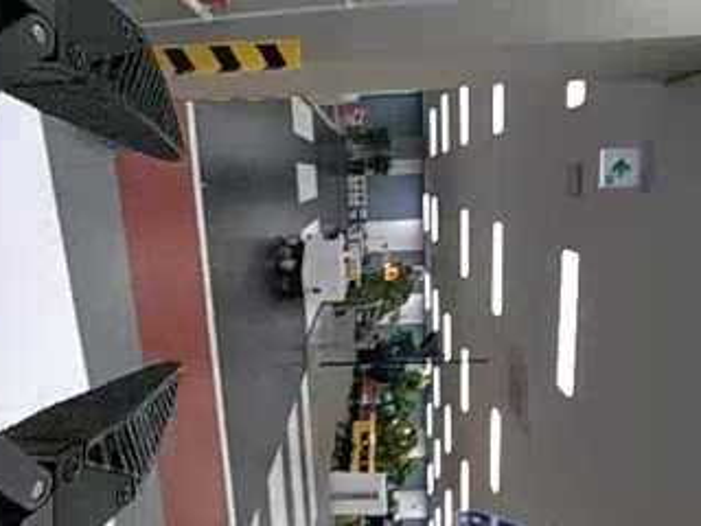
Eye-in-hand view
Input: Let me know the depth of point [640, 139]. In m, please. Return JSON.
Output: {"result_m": 2.834}
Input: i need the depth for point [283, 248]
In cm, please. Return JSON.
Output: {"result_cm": 525.2}
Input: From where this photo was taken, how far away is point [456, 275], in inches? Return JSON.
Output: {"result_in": 376.9}
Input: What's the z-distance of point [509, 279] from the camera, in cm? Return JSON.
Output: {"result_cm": 593.5}
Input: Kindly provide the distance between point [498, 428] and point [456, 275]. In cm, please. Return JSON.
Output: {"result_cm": 360.4}
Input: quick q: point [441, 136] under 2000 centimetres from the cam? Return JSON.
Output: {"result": true}
